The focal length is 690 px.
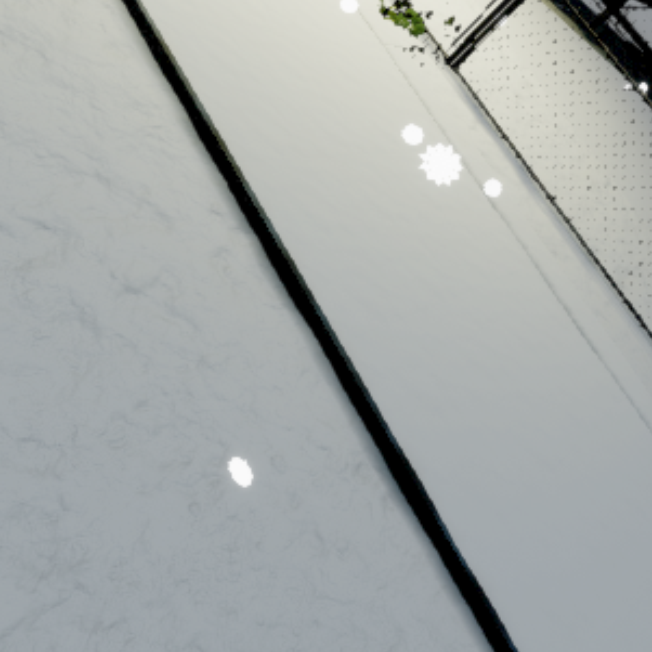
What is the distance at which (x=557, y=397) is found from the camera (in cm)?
485

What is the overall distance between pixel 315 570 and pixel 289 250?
1647 millimetres

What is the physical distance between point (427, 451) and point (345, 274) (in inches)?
44.3

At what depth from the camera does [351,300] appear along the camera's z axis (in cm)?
413

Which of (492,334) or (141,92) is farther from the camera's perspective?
(492,334)

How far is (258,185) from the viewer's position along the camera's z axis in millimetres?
4155

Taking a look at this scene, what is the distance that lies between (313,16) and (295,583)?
440 cm

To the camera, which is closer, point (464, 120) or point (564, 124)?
point (464, 120)

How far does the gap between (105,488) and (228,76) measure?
2.71m

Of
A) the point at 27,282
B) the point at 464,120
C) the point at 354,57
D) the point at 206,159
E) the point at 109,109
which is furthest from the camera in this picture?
the point at 464,120

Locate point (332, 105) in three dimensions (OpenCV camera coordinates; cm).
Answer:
(5, -168, 509)

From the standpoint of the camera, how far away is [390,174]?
16.7 ft

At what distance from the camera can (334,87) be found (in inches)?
206

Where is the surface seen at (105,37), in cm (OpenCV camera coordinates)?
(-136, -179, 426)

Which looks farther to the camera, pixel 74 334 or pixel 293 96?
pixel 293 96

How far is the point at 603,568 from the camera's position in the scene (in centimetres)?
423

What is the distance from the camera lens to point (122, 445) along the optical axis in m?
3.12

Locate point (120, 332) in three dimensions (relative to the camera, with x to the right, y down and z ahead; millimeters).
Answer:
(-905, -4, 3357)

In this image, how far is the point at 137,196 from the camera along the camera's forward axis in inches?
149

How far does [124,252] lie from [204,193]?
2.35 ft

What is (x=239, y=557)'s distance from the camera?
319cm

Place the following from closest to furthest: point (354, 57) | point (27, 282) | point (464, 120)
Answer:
point (27, 282) < point (354, 57) < point (464, 120)

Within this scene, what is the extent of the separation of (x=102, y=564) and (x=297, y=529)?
0.86m
